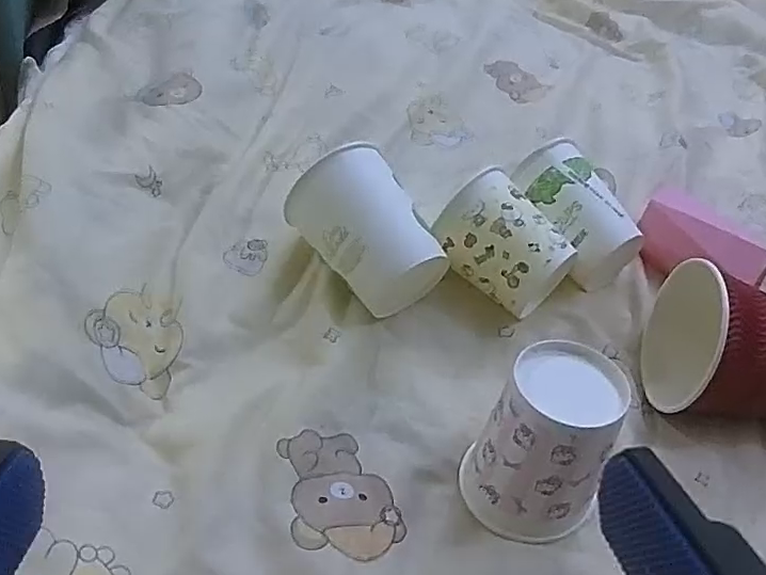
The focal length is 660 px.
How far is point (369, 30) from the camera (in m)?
0.655
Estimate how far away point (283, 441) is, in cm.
30.5
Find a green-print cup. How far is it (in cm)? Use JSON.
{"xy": [501, 244], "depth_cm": 36.0}
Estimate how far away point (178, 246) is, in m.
0.395
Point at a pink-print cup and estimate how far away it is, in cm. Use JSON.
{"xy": [530, 470], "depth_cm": 25.5}
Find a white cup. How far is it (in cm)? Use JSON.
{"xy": [353, 210], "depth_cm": 35.6}
